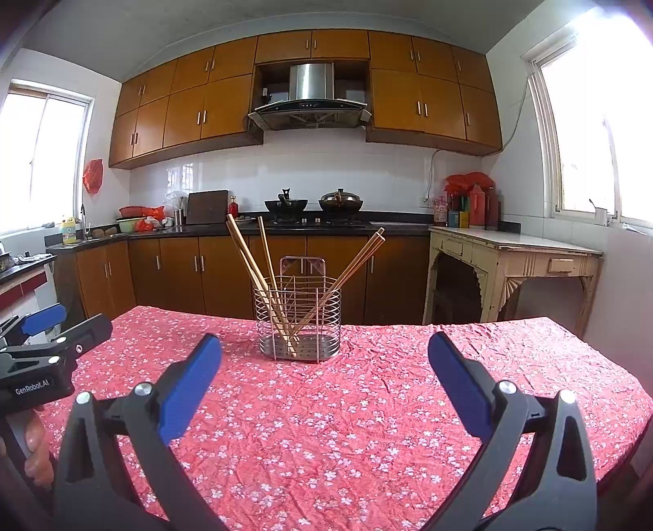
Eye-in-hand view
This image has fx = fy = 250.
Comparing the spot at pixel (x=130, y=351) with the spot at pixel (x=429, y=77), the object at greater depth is the spot at pixel (x=429, y=77).
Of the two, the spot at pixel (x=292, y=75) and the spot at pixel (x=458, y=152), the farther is the spot at pixel (x=458, y=152).
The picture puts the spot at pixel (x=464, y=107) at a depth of 5 feet.
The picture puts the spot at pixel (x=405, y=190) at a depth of 6 feet.
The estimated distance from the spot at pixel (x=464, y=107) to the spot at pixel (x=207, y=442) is 7 feet.
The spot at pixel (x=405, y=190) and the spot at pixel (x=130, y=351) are 7 feet apart.
